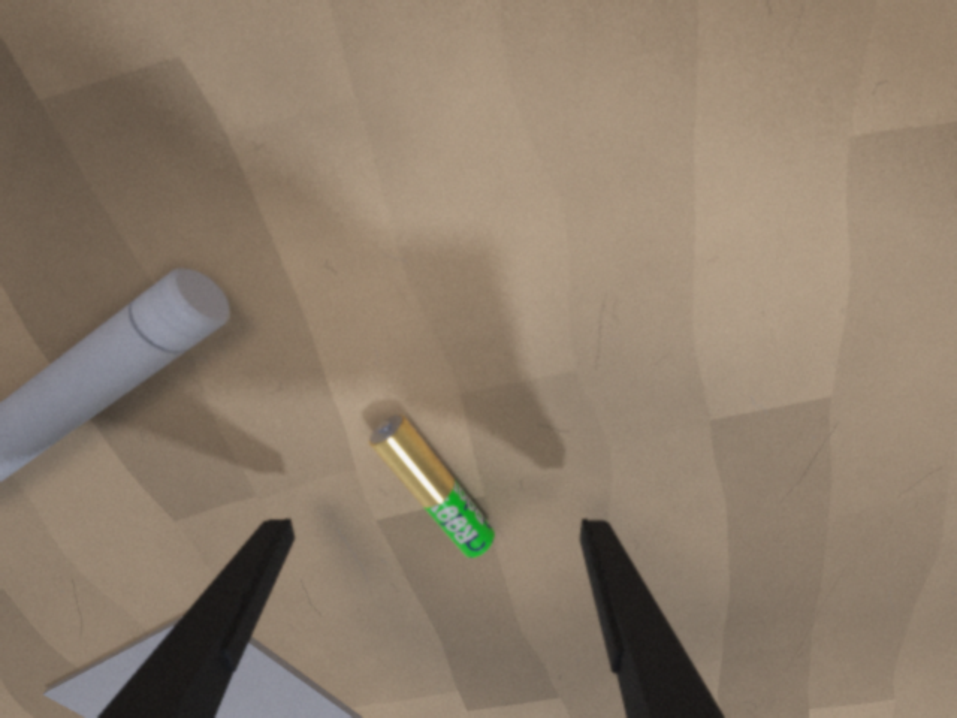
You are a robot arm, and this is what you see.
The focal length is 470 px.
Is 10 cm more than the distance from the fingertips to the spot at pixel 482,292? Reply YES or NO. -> YES
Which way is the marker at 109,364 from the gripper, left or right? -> left
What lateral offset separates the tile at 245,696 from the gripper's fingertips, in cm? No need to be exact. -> 7 cm to the left
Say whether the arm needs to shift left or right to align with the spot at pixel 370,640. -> left
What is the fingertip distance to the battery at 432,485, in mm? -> 10 mm
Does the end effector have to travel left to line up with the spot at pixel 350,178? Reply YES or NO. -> YES
